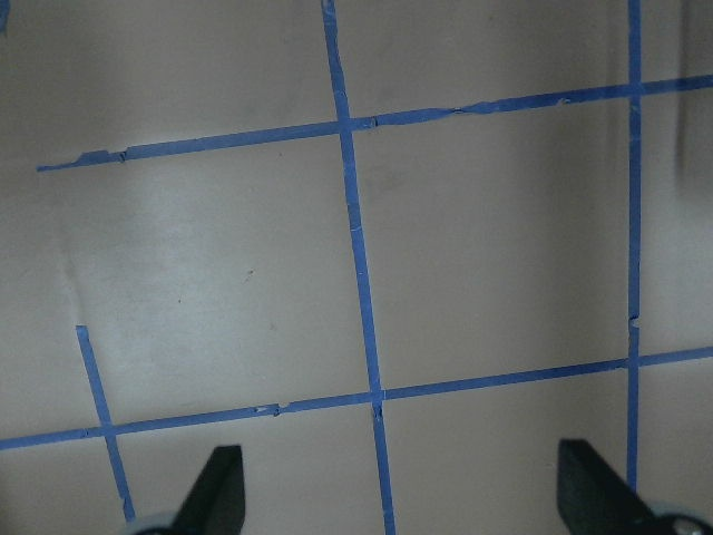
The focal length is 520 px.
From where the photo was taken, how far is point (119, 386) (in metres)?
0.46

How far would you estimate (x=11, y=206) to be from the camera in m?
0.42

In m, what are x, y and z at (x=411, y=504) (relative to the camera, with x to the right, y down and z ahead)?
(0.051, 0.229, 0.502)

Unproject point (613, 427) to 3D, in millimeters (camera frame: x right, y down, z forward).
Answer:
(241, 152, 491)

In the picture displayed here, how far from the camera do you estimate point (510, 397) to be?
0.48 m

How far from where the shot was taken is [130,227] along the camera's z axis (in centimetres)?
42.9

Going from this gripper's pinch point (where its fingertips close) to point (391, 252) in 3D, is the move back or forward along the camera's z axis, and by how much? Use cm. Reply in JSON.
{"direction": "forward", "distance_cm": 28.2}

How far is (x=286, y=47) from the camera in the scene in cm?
40.1

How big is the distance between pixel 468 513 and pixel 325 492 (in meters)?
0.14

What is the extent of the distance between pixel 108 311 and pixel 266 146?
19.7 centimetres

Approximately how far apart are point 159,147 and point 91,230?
0.296 feet

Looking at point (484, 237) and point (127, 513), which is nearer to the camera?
point (484, 237)

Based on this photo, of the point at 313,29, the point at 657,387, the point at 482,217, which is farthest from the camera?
the point at 657,387

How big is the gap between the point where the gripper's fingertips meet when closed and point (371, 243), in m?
0.29

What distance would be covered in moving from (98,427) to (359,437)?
0.24m

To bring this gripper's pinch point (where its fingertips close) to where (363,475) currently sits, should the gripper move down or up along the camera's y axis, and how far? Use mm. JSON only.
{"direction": "down", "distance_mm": 140}

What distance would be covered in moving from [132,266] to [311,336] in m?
0.16

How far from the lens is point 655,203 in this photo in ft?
1.45

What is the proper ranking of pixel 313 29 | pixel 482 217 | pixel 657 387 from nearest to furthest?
pixel 313 29 < pixel 482 217 < pixel 657 387

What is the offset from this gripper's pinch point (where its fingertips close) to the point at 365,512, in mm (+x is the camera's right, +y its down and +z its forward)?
(-5, 179, 342)

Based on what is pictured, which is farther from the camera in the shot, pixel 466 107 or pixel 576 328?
pixel 576 328

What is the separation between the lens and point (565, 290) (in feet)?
1.50

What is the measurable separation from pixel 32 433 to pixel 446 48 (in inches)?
19.30

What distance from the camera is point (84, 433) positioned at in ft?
1.54

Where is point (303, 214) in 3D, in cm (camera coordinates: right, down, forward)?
(-4.6, -4.4, 43.2)

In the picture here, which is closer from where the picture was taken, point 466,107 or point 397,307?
point 466,107

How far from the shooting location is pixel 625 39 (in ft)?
1.34
